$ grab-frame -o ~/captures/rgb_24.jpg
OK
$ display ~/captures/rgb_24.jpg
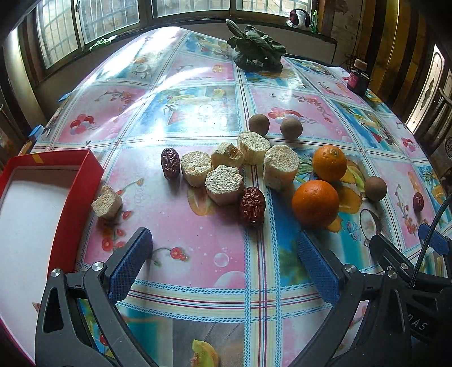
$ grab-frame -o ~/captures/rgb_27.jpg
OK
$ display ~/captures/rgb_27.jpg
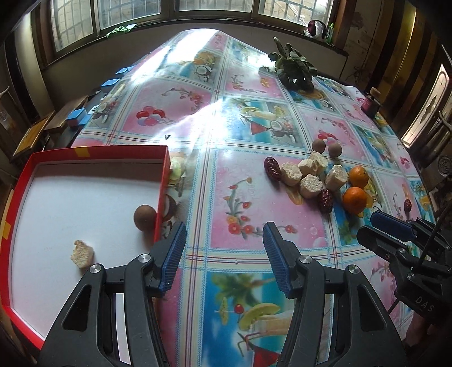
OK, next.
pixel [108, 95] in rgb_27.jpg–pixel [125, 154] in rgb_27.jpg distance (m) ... 0.171
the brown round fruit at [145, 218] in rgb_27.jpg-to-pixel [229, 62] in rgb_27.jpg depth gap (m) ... 0.208
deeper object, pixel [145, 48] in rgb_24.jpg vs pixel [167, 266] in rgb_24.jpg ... pixel [145, 48] in rgb_24.jpg
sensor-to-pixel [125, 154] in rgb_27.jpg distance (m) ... 0.179
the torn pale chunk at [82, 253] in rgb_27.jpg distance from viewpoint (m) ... 0.112
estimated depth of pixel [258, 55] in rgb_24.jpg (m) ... 0.288
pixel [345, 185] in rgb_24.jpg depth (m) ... 0.140
